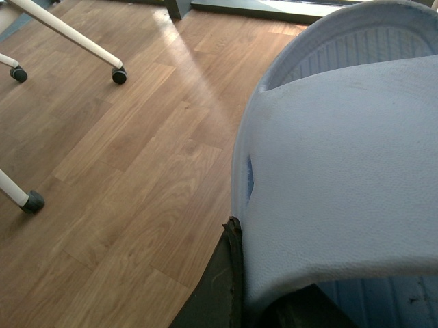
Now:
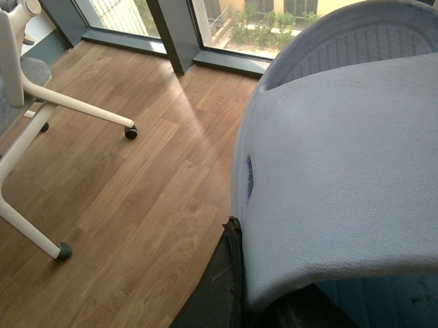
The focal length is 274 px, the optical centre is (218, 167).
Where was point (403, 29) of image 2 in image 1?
moved
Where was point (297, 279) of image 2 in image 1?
on the gripper
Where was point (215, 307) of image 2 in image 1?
on the gripper
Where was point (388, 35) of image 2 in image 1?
moved
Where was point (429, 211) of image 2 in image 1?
on the gripper
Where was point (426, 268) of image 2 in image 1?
on the gripper
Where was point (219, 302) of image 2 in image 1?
on the gripper
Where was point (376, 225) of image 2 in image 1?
on the gripper
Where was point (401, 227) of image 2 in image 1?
on the gripper
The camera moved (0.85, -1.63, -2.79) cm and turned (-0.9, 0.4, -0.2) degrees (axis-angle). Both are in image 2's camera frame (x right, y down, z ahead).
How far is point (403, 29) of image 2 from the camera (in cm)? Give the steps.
Match in image 1: it moved, so can't triangulate
Depth by eye ≈ 12.6 cm
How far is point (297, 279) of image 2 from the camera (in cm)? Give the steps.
Match in image 1: it moves with the camera, so can't triangulate
Depth by eye ≈ 6.1 cm
